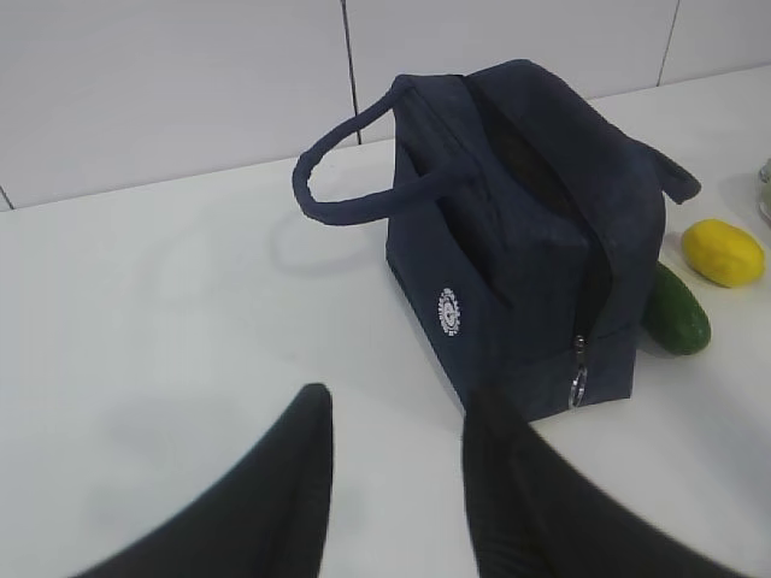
* **sideways offset of the cucumber at pixel column 676, row 319 from fingertips:** Right: 8.7 inches.
* **the white emblem at pixel column 448, row 304 approach depth from the gripper tips:** 11.4 inches.
* **the lunch bag at pixel column 523, row 207 from gripper fingertips:** 9.6 inches.
* **the white emblem at pixel column 448, row 304 horizontal offset from tool tip:** Right: 1.6 inches.
* **end effector advance needed to reach the cucumber at pixel column 676, row 319:** 12.7 inches.
